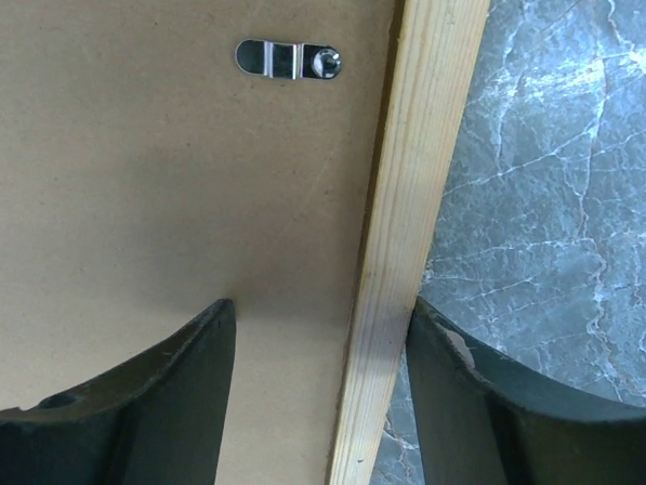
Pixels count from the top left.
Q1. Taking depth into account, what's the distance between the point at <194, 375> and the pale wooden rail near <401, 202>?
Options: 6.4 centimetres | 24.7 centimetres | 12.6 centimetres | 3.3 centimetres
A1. 6.4 centimetres

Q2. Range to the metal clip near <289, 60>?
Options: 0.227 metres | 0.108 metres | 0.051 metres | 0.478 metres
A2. 0.108 metres

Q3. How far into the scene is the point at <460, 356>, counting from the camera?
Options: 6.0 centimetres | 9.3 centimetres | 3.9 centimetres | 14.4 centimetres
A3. 9.3 centimetres

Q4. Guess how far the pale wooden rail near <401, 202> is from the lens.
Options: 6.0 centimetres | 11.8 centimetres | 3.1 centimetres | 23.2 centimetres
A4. 11.8 centimetres

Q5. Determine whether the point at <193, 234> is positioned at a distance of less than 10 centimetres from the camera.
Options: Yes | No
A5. No

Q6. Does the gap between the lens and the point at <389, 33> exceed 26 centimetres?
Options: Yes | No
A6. No

